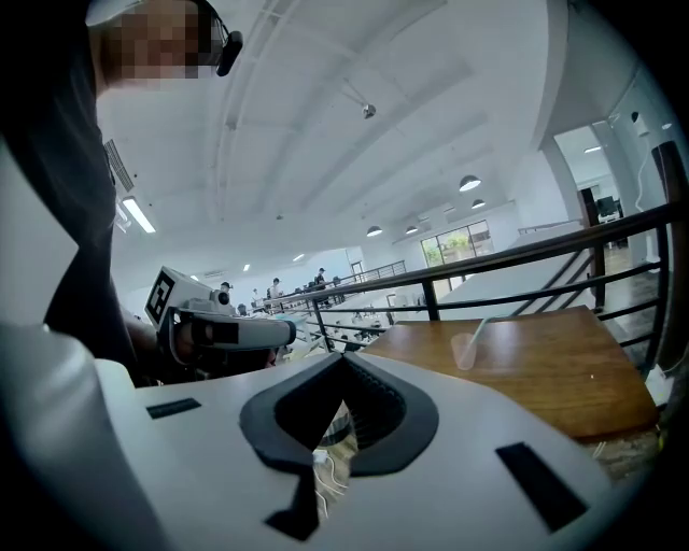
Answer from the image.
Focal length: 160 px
Judging from the image, how far is the surface at [297, 212] from the surface at [257, 153]?
A. 2.74 m
B. 1.81 m

A.

please estimate depth for the surface at [470, 347]
A. 0.22 m
B. 0.12 m
C. 0.40 m

C.

Which one is deeper in the image, the surface at [257, 153] or the surface at [297, 212]?
A. the surface at [257, 153]
B. the surface at [297, 212]

B.

